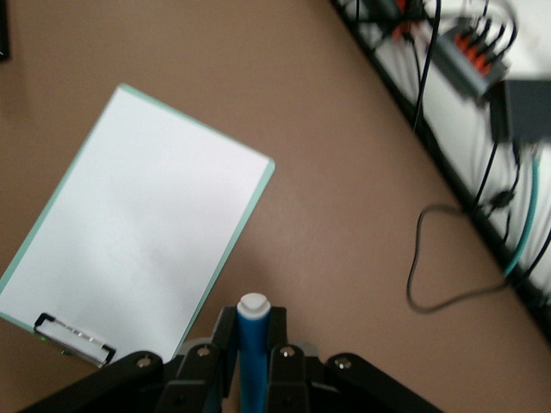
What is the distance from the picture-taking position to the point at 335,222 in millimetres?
413

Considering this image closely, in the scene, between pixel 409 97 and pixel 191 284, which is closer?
pixel 191 284

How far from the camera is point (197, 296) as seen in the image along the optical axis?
0.393 m

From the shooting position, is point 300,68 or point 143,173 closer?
point 143,173

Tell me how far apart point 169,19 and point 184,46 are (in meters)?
0.044

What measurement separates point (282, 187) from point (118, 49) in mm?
276

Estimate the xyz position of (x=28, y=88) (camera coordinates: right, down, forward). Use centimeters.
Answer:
(-31.1, -15.0, 41.3)

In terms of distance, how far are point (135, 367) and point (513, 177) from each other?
1.611ft

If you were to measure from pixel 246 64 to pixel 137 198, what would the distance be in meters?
0.220

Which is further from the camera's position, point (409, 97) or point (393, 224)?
point (409, 97)

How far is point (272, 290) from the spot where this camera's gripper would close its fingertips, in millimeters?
239

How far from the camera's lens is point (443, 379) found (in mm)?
397

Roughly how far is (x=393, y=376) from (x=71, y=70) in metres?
0.549

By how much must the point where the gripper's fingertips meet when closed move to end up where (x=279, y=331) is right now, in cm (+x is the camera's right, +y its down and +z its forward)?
(1.2, -0.9, -2.8)

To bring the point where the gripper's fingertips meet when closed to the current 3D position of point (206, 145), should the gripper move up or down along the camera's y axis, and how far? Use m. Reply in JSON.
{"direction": "up", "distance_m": 0.137}

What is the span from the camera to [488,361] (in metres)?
0.402

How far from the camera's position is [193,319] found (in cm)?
39.0

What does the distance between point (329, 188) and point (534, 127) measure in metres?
0.268

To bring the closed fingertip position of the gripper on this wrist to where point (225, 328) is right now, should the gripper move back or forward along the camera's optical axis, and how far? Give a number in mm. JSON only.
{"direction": "back", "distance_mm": 26}

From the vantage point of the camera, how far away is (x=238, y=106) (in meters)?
0.424

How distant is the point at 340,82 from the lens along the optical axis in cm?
43.4

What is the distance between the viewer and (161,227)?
40.0 cm

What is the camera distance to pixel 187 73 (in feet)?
1.394

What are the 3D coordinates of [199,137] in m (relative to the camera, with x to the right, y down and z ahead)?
(-0.097, -0.088, 0.415)

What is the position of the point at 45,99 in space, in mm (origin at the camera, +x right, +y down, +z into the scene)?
(-291, -136, 412)
